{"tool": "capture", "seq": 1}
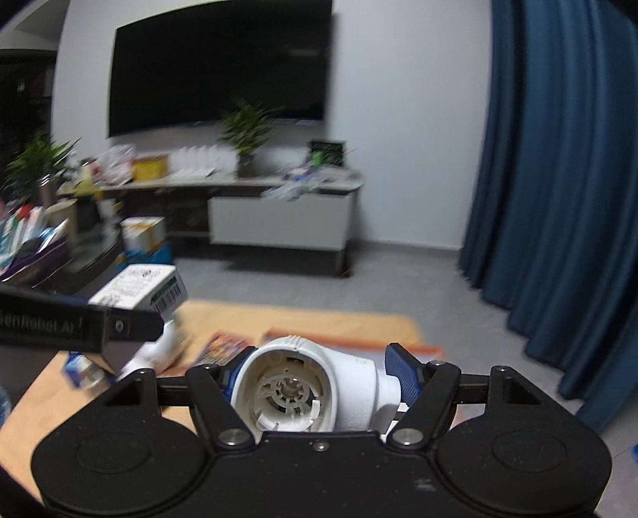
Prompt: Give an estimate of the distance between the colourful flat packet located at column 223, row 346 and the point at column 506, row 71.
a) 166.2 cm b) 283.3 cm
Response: a

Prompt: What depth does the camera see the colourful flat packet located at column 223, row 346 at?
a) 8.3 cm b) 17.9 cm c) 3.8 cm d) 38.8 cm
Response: d

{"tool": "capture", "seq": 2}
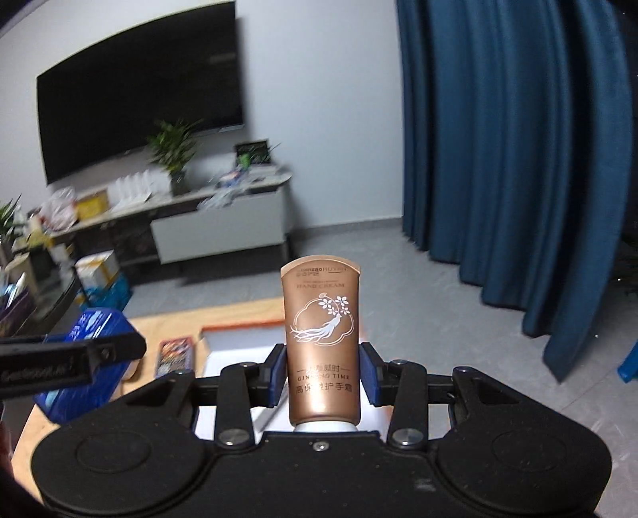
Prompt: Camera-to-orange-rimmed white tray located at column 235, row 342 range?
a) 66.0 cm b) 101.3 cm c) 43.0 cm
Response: c

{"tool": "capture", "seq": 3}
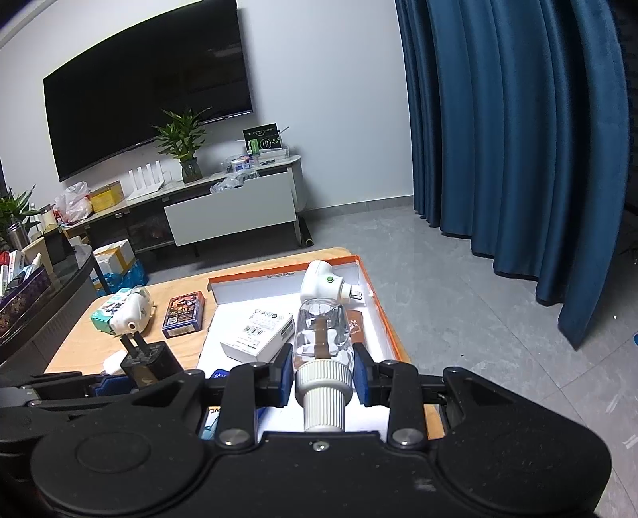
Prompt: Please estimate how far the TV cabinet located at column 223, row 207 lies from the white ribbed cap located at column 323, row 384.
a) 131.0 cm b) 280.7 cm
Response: a

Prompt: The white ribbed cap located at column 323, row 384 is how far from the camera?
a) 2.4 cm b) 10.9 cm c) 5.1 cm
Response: b

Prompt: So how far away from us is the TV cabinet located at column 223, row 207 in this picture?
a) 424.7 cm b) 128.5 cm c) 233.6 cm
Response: b

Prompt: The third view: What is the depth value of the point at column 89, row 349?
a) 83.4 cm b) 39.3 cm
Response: b

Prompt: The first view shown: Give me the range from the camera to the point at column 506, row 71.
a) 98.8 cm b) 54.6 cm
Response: a

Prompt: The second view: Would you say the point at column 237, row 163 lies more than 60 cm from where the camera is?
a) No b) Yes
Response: b

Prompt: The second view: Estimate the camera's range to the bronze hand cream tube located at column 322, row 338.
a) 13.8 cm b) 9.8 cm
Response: a

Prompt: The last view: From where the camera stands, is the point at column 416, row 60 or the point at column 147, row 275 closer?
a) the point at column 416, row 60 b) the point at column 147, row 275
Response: a

